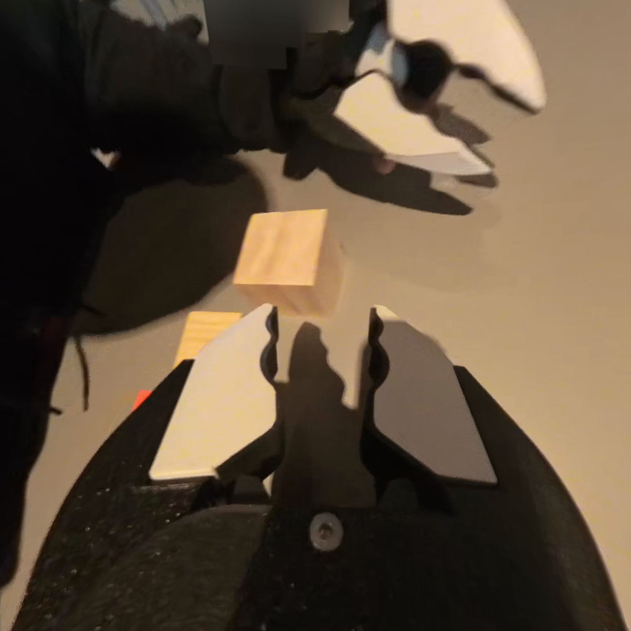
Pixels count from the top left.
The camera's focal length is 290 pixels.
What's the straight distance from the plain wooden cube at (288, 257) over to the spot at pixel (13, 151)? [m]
about 0.258 m

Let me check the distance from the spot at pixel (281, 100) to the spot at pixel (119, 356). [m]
about 0.247 m

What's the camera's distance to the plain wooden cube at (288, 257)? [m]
about 0.170 m

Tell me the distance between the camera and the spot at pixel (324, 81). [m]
about 0.174 m

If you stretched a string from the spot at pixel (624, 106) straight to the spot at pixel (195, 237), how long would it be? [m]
about 0.334 m

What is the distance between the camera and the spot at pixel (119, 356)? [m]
about 0.249 m

